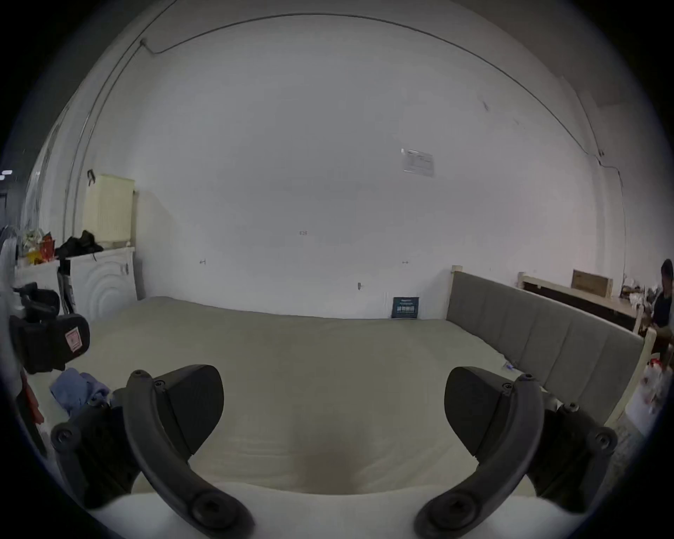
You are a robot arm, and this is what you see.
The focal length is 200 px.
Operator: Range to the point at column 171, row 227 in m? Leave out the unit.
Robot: 1.003
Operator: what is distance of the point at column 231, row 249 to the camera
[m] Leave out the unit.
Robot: 1.062
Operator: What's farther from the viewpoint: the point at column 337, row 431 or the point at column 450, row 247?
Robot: point at column 450, row 247
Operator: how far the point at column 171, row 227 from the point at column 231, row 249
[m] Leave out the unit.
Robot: 0.512
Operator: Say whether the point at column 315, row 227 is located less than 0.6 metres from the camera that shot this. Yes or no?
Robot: No.
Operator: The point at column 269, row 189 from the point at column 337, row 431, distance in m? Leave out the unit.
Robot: 1.128
